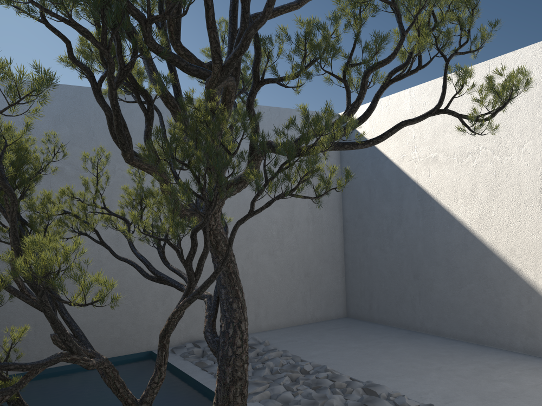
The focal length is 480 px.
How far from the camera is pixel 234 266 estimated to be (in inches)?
95.1

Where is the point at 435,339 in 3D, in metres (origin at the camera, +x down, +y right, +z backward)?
(1.44, 1.73, -4.97)

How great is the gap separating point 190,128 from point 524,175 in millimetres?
3614

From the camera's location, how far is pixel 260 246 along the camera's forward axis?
5806mm

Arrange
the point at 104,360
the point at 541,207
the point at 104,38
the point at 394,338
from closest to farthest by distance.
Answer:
the point at 104,38, the point at 104,360, the point at 541,207, the point at 394,338

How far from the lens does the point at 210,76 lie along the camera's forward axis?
1604 millimetres

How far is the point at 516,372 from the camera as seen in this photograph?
149 inches

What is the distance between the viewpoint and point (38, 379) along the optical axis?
170 inches

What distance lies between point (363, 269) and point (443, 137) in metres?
1.96

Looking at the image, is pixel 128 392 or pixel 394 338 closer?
pixel 128 392

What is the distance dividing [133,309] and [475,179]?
3.71m

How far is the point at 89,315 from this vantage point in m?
4.73

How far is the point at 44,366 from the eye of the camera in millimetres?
1524

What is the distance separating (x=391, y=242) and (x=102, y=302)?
190 inches

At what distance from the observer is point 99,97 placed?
190cm

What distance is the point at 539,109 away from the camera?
167 inches

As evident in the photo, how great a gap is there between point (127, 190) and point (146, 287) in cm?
249

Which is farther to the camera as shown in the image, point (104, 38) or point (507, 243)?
point (507, 243)

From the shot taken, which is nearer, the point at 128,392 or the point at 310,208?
the point at 128,392

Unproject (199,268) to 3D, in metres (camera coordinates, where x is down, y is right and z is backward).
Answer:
(0.26, -0.28, -1.86)

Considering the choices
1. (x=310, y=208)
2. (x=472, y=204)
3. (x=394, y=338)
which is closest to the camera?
(x=472, y=204)

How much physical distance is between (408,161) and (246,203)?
76.0 inches

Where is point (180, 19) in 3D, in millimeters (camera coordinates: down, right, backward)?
(-685, -339, -1847)
